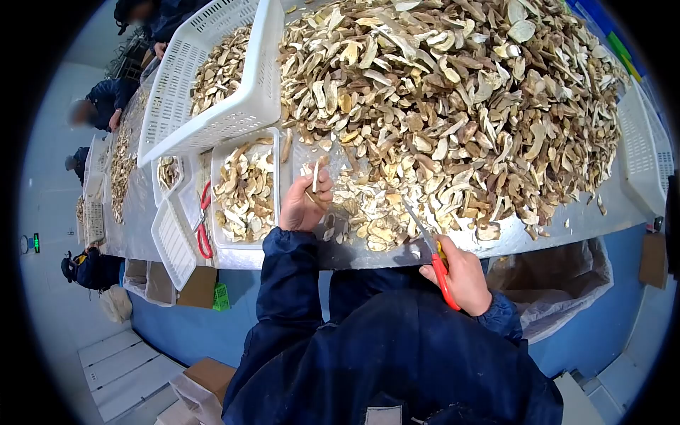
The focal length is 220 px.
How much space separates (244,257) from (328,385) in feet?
1.379

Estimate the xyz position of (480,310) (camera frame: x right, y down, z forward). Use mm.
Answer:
(194, 129, 270)

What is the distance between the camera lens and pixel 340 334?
24.0 cm

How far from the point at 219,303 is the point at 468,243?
1.740 meters

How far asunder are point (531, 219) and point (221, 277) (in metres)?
1.828

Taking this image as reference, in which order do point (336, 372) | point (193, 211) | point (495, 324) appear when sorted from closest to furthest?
point (336, 372) < point (495, 324) < point (193, 211)

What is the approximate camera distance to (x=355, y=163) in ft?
1.336

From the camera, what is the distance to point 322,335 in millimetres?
247

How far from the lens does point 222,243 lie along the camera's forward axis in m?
0.479

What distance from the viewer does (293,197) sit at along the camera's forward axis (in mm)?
330

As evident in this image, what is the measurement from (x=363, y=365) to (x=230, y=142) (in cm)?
52.8

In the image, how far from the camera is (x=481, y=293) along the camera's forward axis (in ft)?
0.892

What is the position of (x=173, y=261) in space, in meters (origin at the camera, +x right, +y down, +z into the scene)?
(-0.637, 0.128, 0.578)

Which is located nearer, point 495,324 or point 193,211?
point 495,324

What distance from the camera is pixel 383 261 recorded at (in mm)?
416

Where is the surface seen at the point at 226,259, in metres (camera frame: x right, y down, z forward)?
(-0.334, 0.092, 0.511)

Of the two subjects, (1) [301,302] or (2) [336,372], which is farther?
(1) [301,302]

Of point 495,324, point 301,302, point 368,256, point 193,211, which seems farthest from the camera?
point 193,211

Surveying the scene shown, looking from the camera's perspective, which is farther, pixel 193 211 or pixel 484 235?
pixel 193 211

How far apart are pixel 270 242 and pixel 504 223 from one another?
17.32 inches

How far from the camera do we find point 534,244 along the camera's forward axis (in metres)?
0.342

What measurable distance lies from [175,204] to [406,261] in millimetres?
710

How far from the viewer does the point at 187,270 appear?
0.555m
